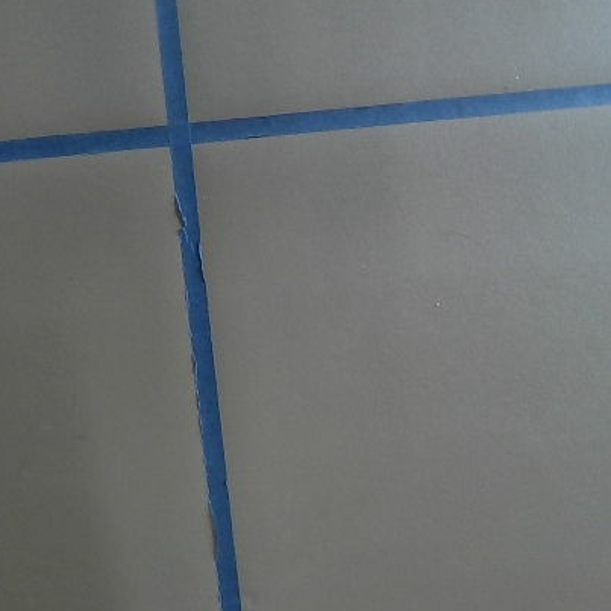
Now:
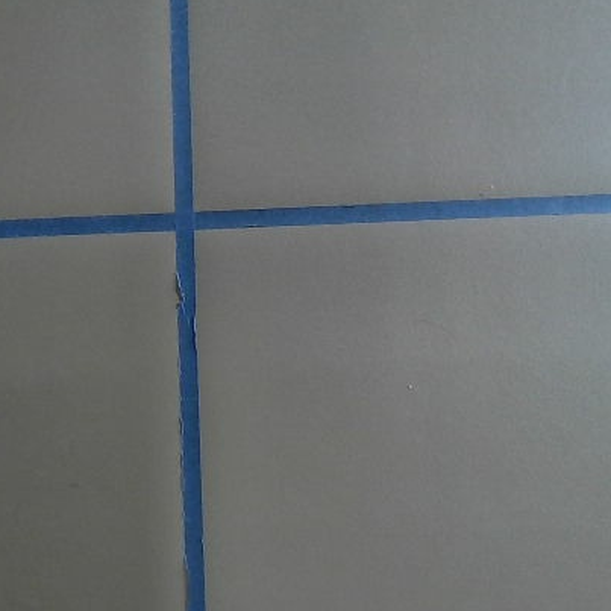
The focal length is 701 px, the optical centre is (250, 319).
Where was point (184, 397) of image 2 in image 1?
[194, 333]
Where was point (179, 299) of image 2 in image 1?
[181, 224]
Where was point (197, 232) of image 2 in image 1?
[195, 147]
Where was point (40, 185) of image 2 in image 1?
[8, 101]
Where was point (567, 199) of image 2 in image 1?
[597, 88]
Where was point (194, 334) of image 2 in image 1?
[200, 262]
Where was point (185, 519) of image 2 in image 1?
[206, 462]
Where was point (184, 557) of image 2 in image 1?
[207, 502]
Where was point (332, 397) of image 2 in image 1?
[355, 321]
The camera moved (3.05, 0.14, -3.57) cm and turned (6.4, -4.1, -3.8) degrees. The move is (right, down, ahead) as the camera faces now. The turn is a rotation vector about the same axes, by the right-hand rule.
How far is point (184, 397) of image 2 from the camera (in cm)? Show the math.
Match in image 1: (194, 333)
Lens distortion: small
Without the rotation = (194, 333) rotated by (-6.4, 4.1, 3.8) degrees = (241, 410)
Parallax in x = 241 - 184 = 57 px
Pixels from centre = 241 - 250 = -9 px
Depth = (focal length × move right - pixels from centre × move ahead) / parallax = (701 × 3.05 - (-9) × (-3.57)) / 57 = (2138.05 - 32.13) / 57 = 2105.92 / 57 = 36.9 cm
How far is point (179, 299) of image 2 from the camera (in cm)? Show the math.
Match in image 1: (181, 224)
Lens distortion: small
Without the rotation = (181, 224) rotated by (-6.4, 4.1, 3.8) degrees = (236, 300)
Parallax in x = 236 - 179 = 57 px
Pixels from centre = 236 - 250 = -14 px
Depth = (focal length × move right - pixels from centre × move ahead) / parallax = (701 × 3.05 - (-14) × (-3.57)) / 57 = (2138.05 - 49.98) / 57 = 2088.07 / 57 = 36.6 cm
